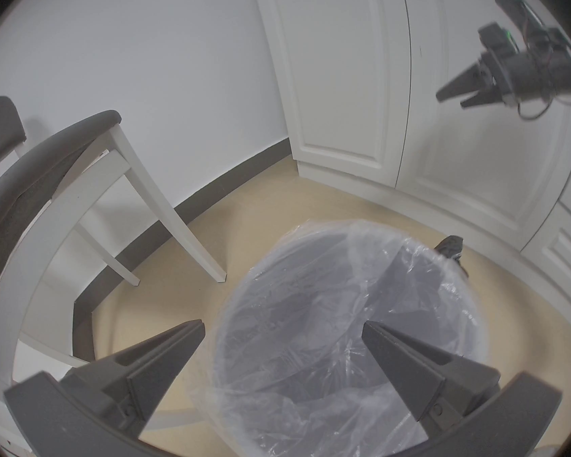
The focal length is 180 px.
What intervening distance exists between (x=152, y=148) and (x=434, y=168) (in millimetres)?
814

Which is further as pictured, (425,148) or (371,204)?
(371,204)

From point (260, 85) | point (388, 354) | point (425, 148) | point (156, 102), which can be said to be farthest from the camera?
point (260, 85)

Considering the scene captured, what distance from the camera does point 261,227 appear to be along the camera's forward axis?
56.8 cm

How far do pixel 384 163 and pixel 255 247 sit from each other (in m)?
0.44

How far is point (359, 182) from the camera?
54.0cm

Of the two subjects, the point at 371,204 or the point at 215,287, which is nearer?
the point at 215,287

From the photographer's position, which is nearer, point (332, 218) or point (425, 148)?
point (425, 148)

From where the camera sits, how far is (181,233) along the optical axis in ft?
1.02

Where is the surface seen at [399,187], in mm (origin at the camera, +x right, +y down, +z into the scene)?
(319, -116, 434)

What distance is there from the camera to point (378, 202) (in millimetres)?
538

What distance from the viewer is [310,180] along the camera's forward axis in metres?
0.71

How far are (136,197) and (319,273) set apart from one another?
0.65 metres

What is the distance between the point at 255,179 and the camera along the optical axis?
805 millimetres

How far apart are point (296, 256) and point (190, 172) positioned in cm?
61.6

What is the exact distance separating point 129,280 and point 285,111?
803 millimetres

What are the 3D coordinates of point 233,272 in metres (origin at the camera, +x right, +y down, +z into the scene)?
(-0.146, 0.121, 0.465)

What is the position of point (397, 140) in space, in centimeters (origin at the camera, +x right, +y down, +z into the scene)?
(27.4, -21.8, 35.9)

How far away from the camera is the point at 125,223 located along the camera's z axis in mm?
480

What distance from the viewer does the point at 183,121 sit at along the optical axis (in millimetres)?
499

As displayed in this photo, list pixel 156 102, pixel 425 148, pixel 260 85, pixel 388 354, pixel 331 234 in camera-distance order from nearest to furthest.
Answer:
1. pixel 388 354
2. pixel 331 234
3. pixel 425 148
4. pixel 156 102
5. pixel 260 85

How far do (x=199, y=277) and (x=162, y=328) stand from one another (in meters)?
0.18

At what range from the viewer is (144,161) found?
46.2 cm
